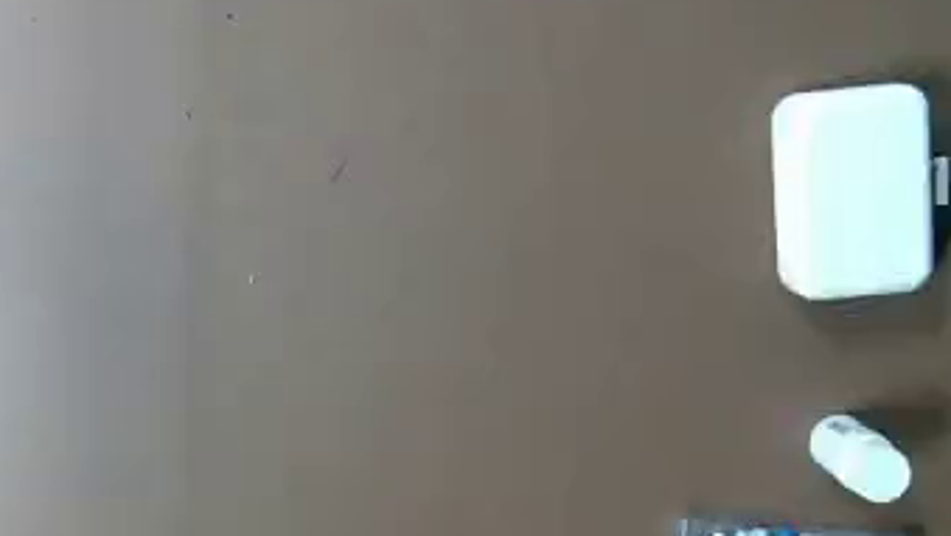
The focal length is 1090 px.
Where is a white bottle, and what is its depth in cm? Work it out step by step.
Location: (862, 461)
Endpoints: (821, 425), (902, 493)
Apparent size = sqrt((902 - 821)**2 + (493 - 425)**2) = 106 px
Actual size ~ 5.5 cm
Distance from the camera = focal length * actual size / apparent size = 1090 * 5.5 / 106 = 56.6 cm
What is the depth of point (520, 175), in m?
0.585
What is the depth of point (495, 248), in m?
0.591
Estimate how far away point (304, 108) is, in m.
0.578
